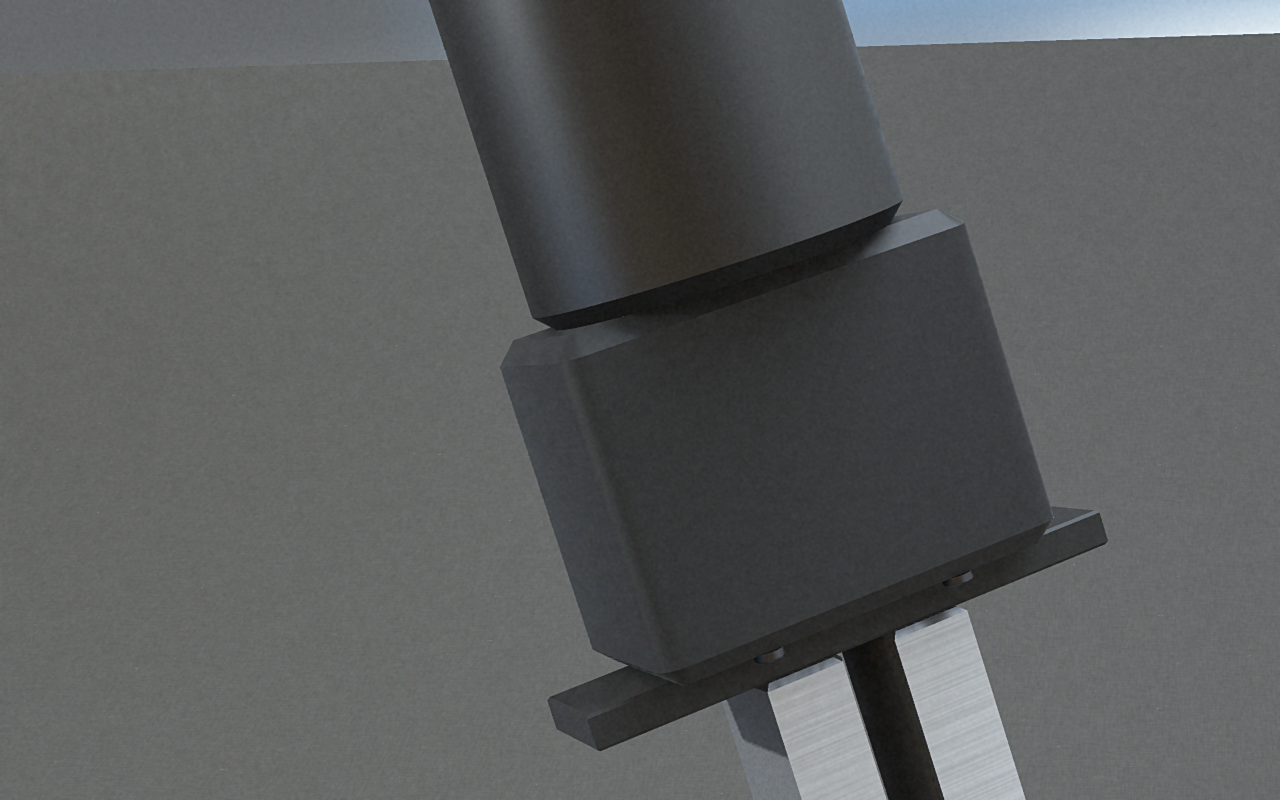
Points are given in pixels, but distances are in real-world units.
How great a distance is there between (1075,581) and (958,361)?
7.149 feet

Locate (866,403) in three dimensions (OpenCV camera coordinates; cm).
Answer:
(3.5, 0.1, 33.5)

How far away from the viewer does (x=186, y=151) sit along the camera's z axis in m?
4.400

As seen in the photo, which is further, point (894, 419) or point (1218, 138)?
point (1218, 138)

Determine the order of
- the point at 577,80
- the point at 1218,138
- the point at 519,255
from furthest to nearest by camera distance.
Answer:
the point at 1218,138 → the point at 519,255 → the point at 577,80

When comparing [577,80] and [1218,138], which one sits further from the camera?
[1218,138]

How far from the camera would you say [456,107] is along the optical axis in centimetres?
451.6

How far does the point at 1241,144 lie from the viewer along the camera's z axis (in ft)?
12.557

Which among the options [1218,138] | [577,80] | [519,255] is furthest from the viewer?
[1218,138]

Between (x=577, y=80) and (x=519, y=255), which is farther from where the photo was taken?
(x=519, y=255)

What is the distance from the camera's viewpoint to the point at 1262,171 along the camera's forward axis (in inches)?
145.11

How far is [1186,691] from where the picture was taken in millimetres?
2233

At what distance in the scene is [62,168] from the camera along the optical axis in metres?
4.369

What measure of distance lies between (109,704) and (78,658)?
125 millimetres

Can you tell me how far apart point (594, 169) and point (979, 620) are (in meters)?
2.136

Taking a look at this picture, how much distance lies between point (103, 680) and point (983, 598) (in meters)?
1.000

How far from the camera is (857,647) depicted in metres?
0.358

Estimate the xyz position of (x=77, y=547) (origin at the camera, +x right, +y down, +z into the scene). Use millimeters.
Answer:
(-721, 189, 2778)

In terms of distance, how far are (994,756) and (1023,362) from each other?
2.735 metres

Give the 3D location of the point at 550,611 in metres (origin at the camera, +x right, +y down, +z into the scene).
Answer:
(-0.104, 0.245, 2.510)

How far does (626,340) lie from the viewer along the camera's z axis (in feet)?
1.057

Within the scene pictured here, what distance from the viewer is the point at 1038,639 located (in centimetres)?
235.4

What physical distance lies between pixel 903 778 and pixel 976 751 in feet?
0.050
